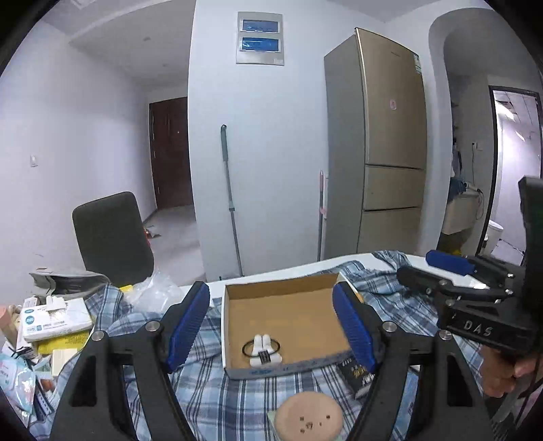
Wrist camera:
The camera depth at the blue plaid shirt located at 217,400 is 19.3 cm.
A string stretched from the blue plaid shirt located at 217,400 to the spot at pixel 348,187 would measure 122.2 cm.
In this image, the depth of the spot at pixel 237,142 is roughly 124.7 cm.
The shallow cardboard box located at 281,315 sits 35.8 cm from the camera.
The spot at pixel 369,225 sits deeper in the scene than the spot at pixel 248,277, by 59.7 cm.
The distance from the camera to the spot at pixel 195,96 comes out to 107.8 cm.
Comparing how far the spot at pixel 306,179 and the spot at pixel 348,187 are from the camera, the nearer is the spot at pixel 348,187.
